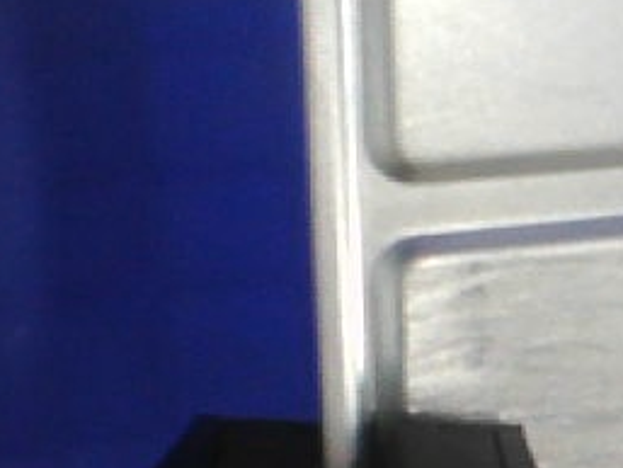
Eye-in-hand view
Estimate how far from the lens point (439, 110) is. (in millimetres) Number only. 125
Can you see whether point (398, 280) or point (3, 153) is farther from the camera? point (3, 153)
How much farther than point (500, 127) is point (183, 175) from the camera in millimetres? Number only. 162
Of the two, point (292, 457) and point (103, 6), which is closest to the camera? point (292, 457)
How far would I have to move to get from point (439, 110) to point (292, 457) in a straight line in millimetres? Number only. 40
